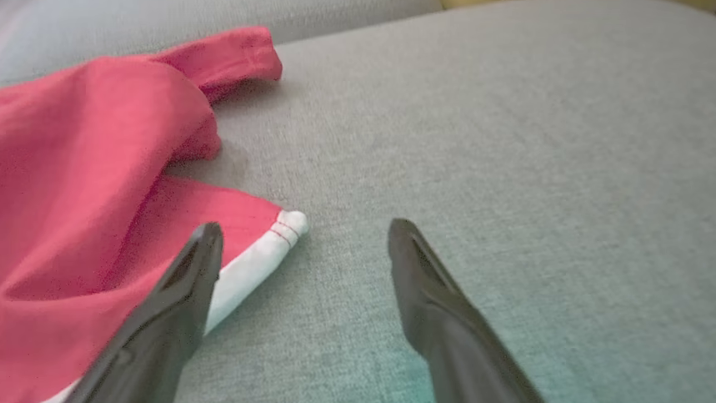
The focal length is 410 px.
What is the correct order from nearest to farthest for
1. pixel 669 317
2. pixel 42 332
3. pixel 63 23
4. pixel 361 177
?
1. pixel 42 332
2. pixel 669 317
3. pixel 361 177
4. pixel 63 23

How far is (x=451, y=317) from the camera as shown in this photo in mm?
79

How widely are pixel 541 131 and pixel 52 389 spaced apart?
0.21 metres

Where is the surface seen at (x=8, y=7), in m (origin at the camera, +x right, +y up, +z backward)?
(-1.587, 0.894, -1.640)

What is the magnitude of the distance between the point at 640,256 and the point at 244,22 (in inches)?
16.08

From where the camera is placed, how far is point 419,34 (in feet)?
0.97

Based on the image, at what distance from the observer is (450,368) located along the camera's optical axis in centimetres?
7.3

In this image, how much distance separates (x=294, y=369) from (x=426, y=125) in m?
0.13

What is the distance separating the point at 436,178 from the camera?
0.18 metres

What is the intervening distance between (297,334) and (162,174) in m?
0.10

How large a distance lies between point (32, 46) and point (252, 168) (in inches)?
16.64

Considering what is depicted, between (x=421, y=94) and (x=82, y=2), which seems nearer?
(x=421, y=94)

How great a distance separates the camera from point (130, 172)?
0.468 feet

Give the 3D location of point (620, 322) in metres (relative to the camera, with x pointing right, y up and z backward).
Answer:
(0.080, -0.037, -0.136)

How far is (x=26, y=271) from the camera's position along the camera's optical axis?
0.12 metres

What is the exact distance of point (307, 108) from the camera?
223 millimetres

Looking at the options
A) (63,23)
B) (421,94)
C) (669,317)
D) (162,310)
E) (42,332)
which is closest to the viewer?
(162,310)

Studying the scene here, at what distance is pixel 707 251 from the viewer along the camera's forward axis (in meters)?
0.15

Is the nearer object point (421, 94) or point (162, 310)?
point (162, 310)

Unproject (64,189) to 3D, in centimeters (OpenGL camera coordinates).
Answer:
(-11.5, 0.5, -14.7)

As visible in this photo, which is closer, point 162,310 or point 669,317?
point 162,310

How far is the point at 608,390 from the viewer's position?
0.12 meters

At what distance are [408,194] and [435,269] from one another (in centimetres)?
8.3
